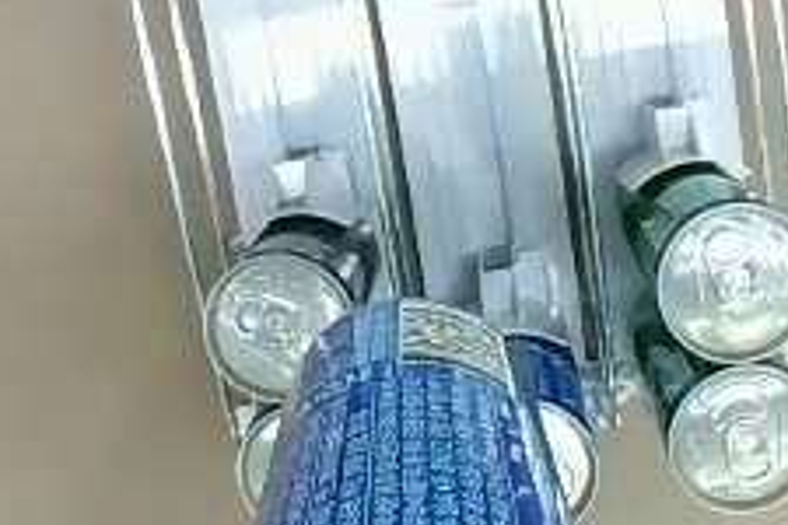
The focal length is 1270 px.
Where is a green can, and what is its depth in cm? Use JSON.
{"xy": [744, 432], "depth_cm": 39.6}
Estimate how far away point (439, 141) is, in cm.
51.6
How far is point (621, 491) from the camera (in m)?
0.560
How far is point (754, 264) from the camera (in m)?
0.381
